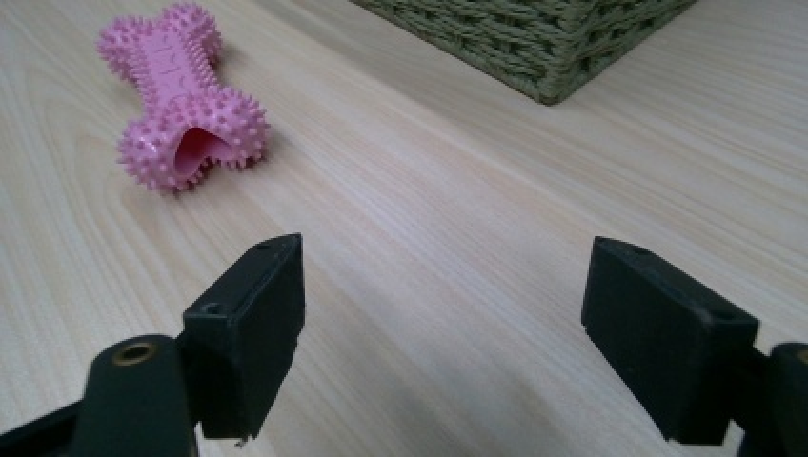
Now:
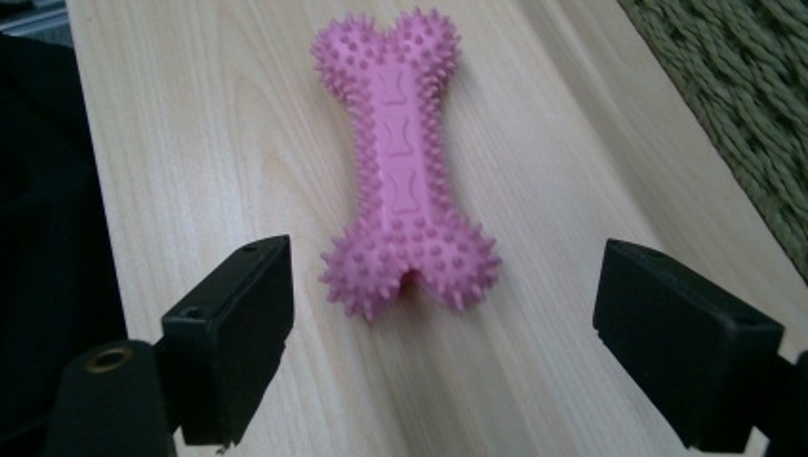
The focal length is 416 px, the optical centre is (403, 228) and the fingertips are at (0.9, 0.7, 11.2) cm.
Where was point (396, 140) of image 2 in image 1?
[165, 65]
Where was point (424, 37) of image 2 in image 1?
[180, 14]
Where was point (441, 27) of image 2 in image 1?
[192, 8]
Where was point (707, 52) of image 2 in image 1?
out of view
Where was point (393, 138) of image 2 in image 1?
[163, 64]
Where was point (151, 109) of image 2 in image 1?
out of view
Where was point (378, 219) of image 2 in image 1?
[157, 107]
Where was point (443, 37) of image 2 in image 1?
[195, 13]
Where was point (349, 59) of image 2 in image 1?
[124, 39]
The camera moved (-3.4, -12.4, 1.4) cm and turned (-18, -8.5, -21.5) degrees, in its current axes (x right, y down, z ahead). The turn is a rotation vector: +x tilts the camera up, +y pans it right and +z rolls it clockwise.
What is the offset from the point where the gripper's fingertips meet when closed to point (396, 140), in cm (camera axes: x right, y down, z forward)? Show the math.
Same point in image 1: (165, 65)
Lens distortion: small
Corrected for the turn = (165, 65) rotated by (18, 8.5, 21.5) degrees = (309, -177)
Disparity in y = -177 - 140 = -317 px
Pixels from centre = -177 - 228 = -405 px
Depth = (focal length · move down - pixels from centre · move ahead) / disparity = (416 · (-12.4) - (-405) · 1.4) / (-317) = (-5158.4 - (-567)) / (-317) = -4591.4 / (-317) = 14.5 cm
Right of the camera = (x - centre x) · depth / focal length = (396 - 403) · 14.5 / 416 = -0.2 cm
Down from the camera = (y - centre y) · depth / focal length = (140 - 228) · 14.5 / 416 = -3.1 cm
Offset = (right, down, depth) - fingertips = (-0.2, -3.1, 14.5) - (0.9, 0.7, 11.2) = (-1.1, -3.8, 3.3) cm
Between the fingers? no
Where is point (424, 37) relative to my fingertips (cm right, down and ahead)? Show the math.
Same point in image 1: (180, 14)
Lens distortion: small
Corrected for the turn = (180, 14) rotated by (18, 8.5, 21.5) degrees = (342, -246)
Disparity in y = -246 - 37 = -283 px
Pixels from centre = -246 - 228 = -474 px
Depth = (focal length · move down - pixels from centre · move ahead) / disparity = (416 · (-12.4) - (-474) · 1.4) / (-283) = (-5158.4 - (-663.6)) / (-283) = -4494.8 / (-283) = 15.9 cm
Right of the camera = (x - centre x) · depth / focal length = (424 - 403) · 15.9 / 416 = 0.8 cm
Down from the camera = (y - centre y) · depth / focal length = (37 - 228) · 15.9 / 416 = -7.3 cm
Offset = (right, down, depth) - fingertips = (0.8, -7.3, 15.9) - (0.9, 0.7, 11.2) = (-0.1, -8.0, 4.7) cm
Between the fingers? no
